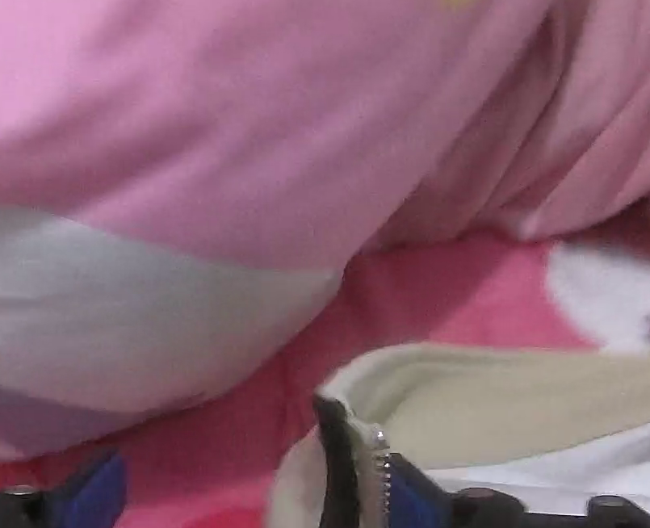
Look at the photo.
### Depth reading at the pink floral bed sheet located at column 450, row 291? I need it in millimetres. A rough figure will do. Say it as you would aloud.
three hundred twenty-five millimetres

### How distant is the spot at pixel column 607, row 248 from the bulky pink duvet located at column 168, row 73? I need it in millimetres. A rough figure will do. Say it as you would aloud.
three hundred four millimetres

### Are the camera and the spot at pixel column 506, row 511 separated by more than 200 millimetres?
no

